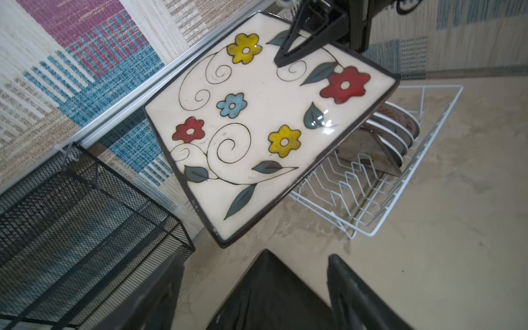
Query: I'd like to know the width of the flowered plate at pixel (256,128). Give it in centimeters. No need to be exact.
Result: 21
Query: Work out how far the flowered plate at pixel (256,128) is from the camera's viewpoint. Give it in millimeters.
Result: 189
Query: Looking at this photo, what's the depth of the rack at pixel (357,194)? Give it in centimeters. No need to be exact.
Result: 42
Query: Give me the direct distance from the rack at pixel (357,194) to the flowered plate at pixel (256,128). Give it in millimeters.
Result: 341
